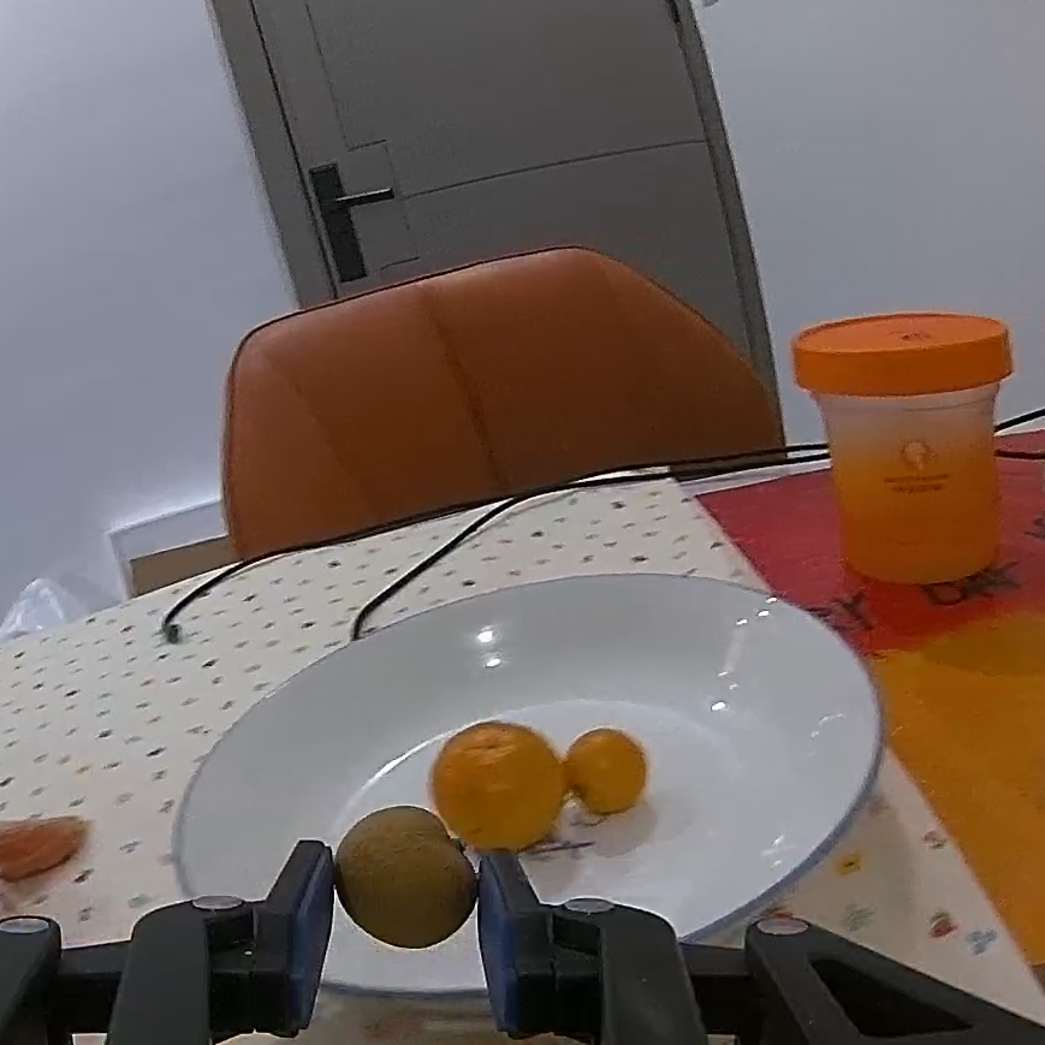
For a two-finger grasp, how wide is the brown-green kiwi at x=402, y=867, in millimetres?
19 mm
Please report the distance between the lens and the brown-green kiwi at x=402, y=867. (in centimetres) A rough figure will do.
13 cm
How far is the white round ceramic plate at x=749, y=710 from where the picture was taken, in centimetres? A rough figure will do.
27 cm
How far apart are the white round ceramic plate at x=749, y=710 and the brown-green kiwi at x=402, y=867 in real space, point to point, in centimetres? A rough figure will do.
18 cm
